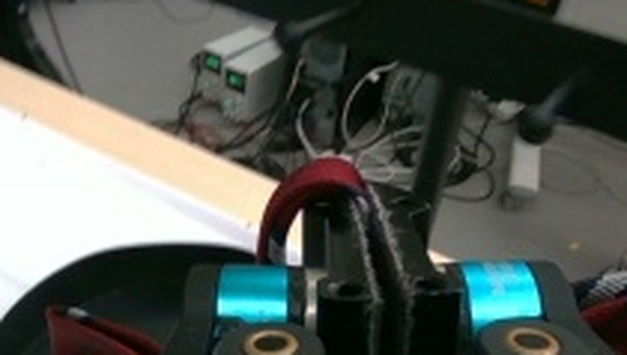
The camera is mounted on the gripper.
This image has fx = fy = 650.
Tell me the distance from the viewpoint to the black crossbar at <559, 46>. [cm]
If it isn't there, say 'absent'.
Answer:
17.3
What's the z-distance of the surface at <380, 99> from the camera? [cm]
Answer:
173.1
